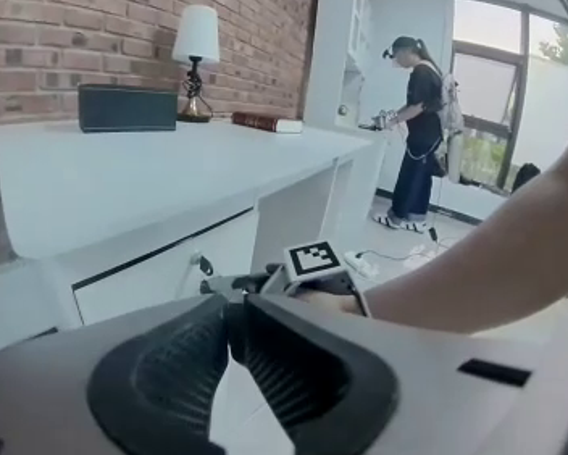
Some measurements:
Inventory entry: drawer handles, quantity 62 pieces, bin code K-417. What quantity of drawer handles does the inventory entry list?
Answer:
The entry lists 62 pieces.
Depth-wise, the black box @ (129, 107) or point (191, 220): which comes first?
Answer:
Point (191, 220), I think.
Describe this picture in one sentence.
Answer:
A gripper is held near the drawer of a white desk beside a brick wall, while a person in a cap stands at a counter in the background.
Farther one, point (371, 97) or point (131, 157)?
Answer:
The farther one is point (371, 97).
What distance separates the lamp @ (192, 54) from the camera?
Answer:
Maybe 55.3 cm.
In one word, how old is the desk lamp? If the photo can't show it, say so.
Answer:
Unknown
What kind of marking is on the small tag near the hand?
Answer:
A black and white square-grid marker
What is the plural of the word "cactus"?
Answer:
The plural of "cactus" is "cacti" or "cactuses".
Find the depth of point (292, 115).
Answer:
The camera is 162.8 cm from point (292, 115).
